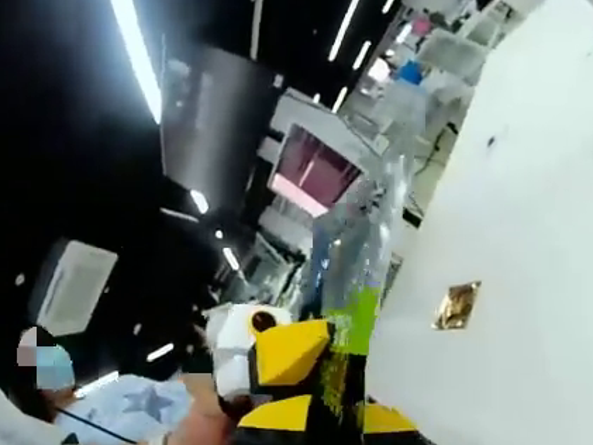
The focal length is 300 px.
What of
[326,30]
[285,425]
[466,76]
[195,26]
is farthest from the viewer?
[326,30]

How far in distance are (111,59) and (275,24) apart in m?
2.453

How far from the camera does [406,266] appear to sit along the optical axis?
1.779 ft

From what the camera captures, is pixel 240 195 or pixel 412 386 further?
pixel 240 195

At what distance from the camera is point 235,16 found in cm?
257.4

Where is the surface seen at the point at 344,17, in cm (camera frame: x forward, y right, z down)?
(432.1, 73.8, -366.8)

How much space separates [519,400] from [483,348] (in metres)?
0.080

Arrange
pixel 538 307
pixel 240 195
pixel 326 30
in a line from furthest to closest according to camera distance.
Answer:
pixel 326 30, pixel 240 195, pixel 538 307

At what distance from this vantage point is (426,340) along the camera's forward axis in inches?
13.13

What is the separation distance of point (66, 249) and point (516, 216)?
255.1cm

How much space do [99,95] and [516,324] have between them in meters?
2.626

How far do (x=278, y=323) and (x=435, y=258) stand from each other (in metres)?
0.319

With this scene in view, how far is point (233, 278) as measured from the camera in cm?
482.5

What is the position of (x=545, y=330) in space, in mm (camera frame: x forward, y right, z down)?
(167, 202, 80)

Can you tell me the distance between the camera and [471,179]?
47.3cm

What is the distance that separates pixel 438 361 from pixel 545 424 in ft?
0.569

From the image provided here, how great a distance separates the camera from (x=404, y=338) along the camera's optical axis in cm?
39.0

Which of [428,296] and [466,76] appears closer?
[428,296]

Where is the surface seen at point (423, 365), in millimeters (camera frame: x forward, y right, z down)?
(305, 152, 169)

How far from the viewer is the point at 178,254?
4138mm

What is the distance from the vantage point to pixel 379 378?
383 millimetres

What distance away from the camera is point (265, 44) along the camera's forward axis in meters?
3.575

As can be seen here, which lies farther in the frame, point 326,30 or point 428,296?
point 326,30
